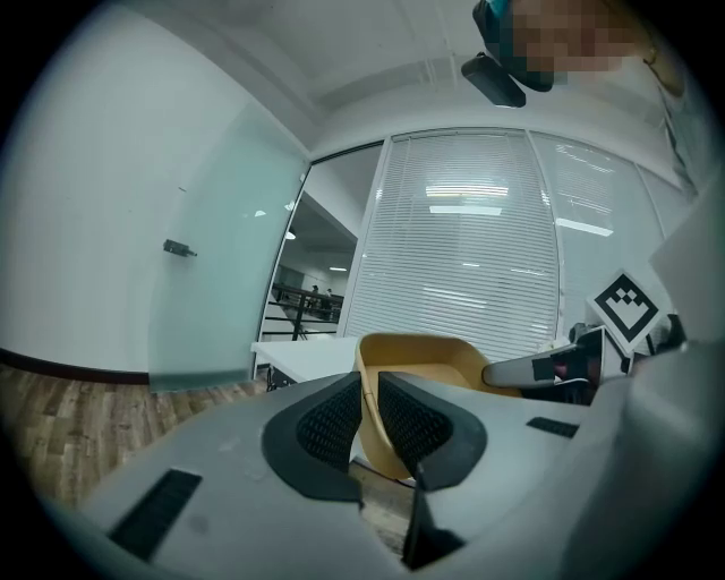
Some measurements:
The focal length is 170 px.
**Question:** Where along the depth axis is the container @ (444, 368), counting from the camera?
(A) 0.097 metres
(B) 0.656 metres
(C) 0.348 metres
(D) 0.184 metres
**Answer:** D

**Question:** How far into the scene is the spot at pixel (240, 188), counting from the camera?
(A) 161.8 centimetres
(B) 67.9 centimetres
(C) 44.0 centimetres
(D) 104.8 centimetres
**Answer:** D

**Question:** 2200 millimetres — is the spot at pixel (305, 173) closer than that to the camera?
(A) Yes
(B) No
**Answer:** A

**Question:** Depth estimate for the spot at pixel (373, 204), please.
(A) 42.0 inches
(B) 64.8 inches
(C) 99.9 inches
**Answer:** A

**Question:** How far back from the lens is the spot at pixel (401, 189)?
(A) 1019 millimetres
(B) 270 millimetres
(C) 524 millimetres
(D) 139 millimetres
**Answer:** A

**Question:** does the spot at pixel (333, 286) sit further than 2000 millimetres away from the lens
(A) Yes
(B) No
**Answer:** A

